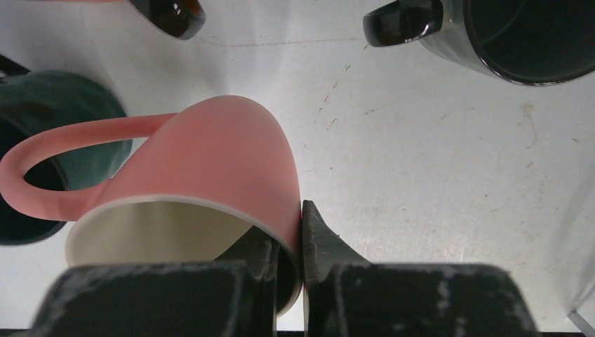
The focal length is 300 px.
What distance is point <569, 29> from the camera at? Tell me briefly.
=> About 15.4cm from the camera.
does point <432, 253> exceed 21cm in distance from the camera
Yes or no?
=> yes
Camera distance of point <242, 256>? Answer in a sentence.
=> I'd estimate 7.8cm.
Could you work out the distance between point <569, 29> and point <163, 154>? Tell me briefly.
=> ~20.3cm
Compute the depth of point <411, 123> in camera coordinates. Tell me briefly.
=> 23.5cm.
Work out whether point <433, 248> or point <163, 154> is the more distant one. Answer in a sentence.
=> Point <433, 248> is deeper.
